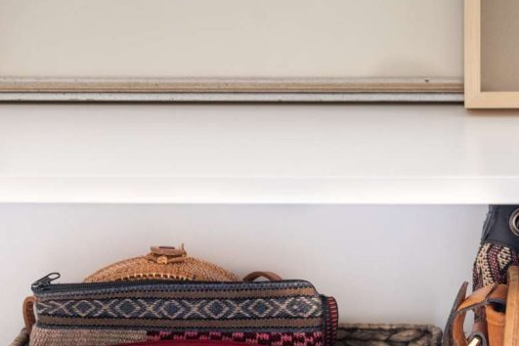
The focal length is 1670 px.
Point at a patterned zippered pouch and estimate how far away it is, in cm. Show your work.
Position in the image: (183, 316)
Edge pixels: (24, 310), (336, 319)
Span in the image = √((336 − 24)² + (319 − 310)²) = 312 px
Actual span ≈ 21.2 cm
Depth = focal length × actual span / span in the image = 1670 × 21.2 / 312 = 113.5 cm
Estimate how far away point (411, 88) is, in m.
1.15
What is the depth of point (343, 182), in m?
0.97
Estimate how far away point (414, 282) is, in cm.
124.0
